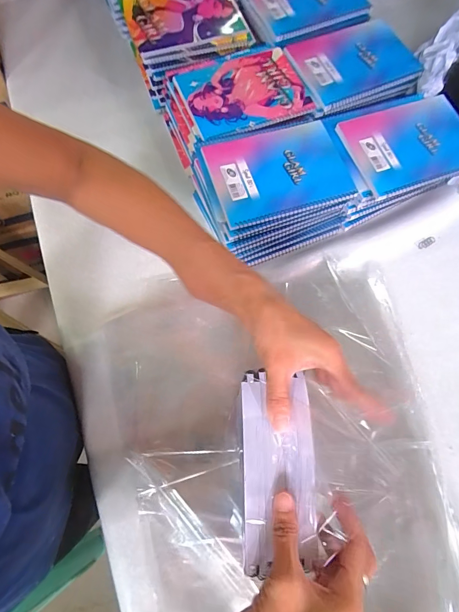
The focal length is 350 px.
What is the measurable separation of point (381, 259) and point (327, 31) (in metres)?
0.44

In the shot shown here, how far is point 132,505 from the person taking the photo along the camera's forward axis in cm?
43.6

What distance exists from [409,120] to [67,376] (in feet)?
2.22

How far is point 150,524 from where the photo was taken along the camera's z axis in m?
0.43

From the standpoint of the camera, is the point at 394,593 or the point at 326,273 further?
the point at 326,273

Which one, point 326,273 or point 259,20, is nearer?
point 326,273

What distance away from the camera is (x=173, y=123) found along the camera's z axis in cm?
64.1

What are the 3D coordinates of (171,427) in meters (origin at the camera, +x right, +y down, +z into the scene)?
(-0.082, 0.172, 0.482)

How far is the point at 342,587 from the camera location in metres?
0.23

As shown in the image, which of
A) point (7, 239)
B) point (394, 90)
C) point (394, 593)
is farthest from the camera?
point (7, 239)

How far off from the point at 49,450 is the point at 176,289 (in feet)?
0.90

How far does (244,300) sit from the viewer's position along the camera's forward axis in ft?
0.99

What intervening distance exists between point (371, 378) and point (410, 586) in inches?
10.08

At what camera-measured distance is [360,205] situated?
55.5 cm

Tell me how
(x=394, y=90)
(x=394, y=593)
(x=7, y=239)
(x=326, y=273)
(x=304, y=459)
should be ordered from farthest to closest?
(x=7, y=239), (x=394, y=90), (x=326, y=273), (x=394, y=593), (x=304, y=459)

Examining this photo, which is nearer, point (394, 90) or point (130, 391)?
point (130, 391)

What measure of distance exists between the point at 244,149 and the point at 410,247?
0.32 metres

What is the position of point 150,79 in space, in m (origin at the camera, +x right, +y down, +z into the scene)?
(-0.145, -0.412, 0.652)

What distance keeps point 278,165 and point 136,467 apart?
1.555 ft

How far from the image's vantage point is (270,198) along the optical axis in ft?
1.69

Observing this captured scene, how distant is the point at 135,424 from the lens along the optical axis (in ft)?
1.57

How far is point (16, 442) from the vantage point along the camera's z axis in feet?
0.94

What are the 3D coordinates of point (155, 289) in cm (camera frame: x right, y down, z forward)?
(-11.7, -2.4, 54.2)
